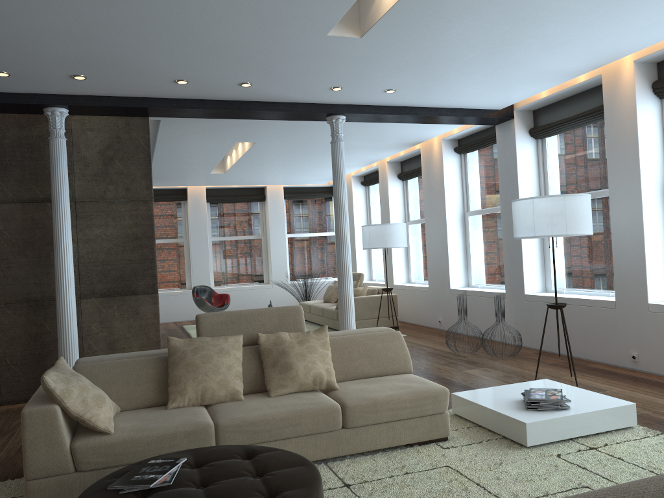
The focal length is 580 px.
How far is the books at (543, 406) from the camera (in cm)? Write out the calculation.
Edges: (525, 405), (566, 407)
True size ≈ 28.4 cm
Size in the image = √((566 − 525)² + (407 − 405)²) = 41 px
Depth = focal length × true size ÷ size in the image = 580 × 28.4 ÷ 41 = 401.8 cm
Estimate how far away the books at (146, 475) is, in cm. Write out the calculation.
Edges: (107, 489), (185, 457)
True size ≈ 38.0 cm
Size in the image = √((185 − 107)² + (489 − 457)²) = 84 px
Depth = focal length × true size ÷ size in the image = 580 × 38.0 ÷ 84 = 262.4 cm
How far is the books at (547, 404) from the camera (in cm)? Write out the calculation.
Edges: (525, 405), (569, 404)
True size ≈ 30.4 cm
Size in the image = √((569 − 525)² + (405 − 404)²) = 44 px
Depth = focal length × true size ÷ size in the image = 580 × 30.4 ÷ 44 = 400.7 cm
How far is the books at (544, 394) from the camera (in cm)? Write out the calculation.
Edges: (525, 392), (562, 393)
True size ≈ 26.0 cm
Size in the image = √((562 − 525)² + (393 − 392)²) = 37 px
Depth = focal length × true size ÷ size in the image = 580 × 26.0 ÷ 37 = 407.6 cm
